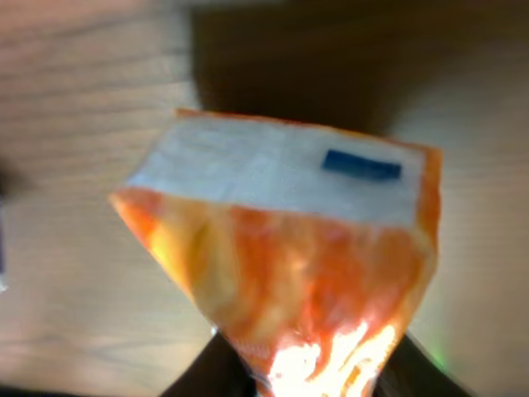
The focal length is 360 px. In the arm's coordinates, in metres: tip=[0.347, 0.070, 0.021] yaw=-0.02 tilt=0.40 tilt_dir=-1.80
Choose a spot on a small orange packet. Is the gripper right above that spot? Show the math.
Small orange packet: at (278, 210)
Where the gripper would land: (307, 231)
Offset right in the image ≈ -0.002 m
Offset up in the image ≈ 0.051 m
Image right, in the arm's axes = (cos(yaw), sin(yaw)) = (cos(-0.02), sin(-0.02)) = (1.000, -0.020)
Image up, in the arm's axes = (-sin(yaw), cos(yaw)) = (0.020, 1.000)
Move = offset right × image right + offset up × image up = -0.002 × (1.000, -0.020) + 0.051 × (0.020, 1.000) = (-0.001, 0.051) m
New position = tip + move = (0.347, 0.070) + (-0.001, 0.051) = (0.346, 0.121) m
Distance to move = √((-0.001)² + 0.051²) = 0.051 m
Lined up (within 0.02 m)? 0.051 ≥ 0.02, so no
